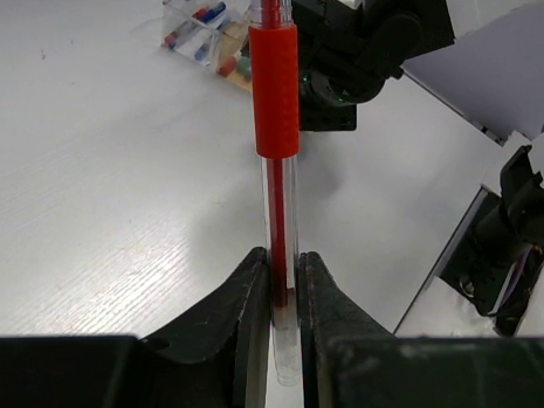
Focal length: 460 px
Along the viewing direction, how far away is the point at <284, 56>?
10.0 cm

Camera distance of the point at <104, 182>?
47.5 cm

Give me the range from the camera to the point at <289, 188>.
11.9 cm

